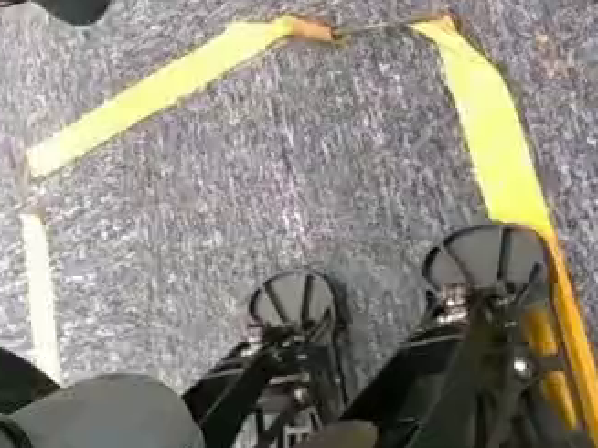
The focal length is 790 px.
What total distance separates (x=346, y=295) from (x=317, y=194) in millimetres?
90

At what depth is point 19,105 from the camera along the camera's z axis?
0.963 metres

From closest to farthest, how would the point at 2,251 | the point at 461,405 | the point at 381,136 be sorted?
the point at 461,405 < the point at 381,136 < the point at 2,251

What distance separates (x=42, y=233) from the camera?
0.913 m

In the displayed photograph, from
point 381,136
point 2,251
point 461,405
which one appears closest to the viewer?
point 461,405

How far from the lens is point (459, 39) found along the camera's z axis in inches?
24.29

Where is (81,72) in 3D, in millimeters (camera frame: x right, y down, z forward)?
(-258, -179, 894)

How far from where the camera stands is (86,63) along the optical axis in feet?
2.917

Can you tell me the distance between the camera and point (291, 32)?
28.09 inches

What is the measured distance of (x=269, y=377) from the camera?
61.6cm

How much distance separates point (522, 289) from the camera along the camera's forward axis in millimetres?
558

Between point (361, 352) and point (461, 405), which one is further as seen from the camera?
point (361, 352)

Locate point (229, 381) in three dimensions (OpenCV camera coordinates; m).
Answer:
(-0.053, 0.115, 0.583)

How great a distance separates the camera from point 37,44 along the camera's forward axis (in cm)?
94.7

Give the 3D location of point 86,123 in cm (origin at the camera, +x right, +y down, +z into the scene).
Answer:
(-24.6, -11.6, 88.0)

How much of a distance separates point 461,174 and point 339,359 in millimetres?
181

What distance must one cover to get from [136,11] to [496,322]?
20.83 inches

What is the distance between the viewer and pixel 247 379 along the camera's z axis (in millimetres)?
584

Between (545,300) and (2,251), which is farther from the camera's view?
(2,251)

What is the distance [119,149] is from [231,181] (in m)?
0.169

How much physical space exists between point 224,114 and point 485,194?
0.907 feet

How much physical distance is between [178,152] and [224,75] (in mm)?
93

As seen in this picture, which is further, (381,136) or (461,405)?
(381,136)
